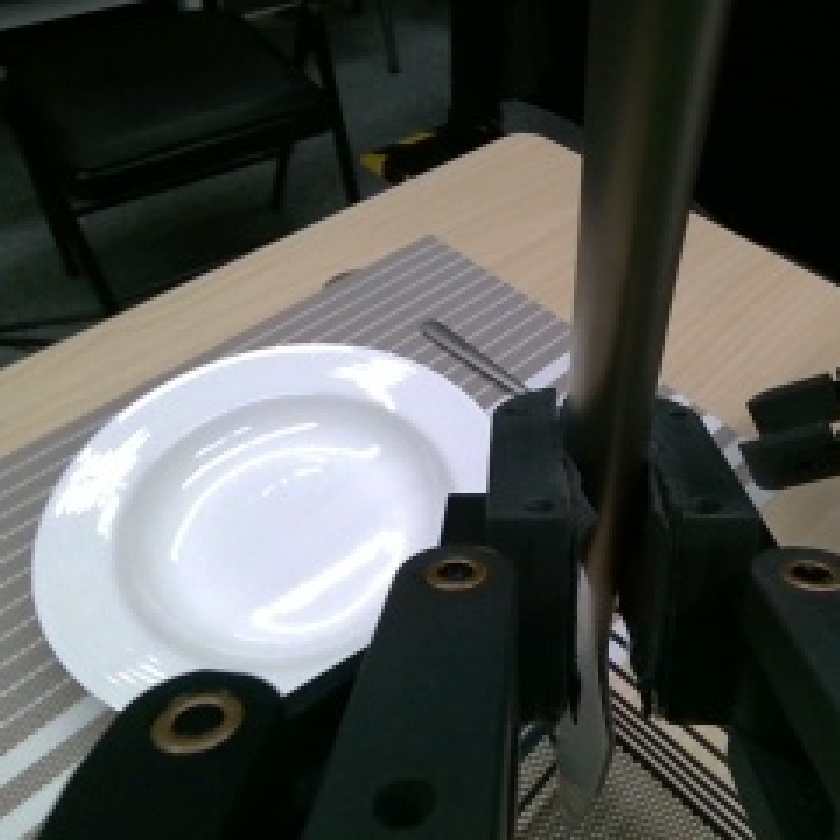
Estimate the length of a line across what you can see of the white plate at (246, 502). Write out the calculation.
Real size ≈ 20.6 cm
Opposite edges: (107, 703), (372, 350)
Size in the image = √((372 − 107)² + (703 − 350)²) = 441 px
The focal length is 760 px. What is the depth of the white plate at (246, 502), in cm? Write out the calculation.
Distance = focal length × real size / size in the image = 760 × 20.6 / 441 = 35.5 cm
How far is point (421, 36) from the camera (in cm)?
226.5
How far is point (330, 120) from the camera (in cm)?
117.4
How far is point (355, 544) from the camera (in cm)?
36.4
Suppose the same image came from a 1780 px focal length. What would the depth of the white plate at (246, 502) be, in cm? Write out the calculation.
Distance = focal length × real size / size in the image = 1780 × 20.6 / 441 = 83.1 cm
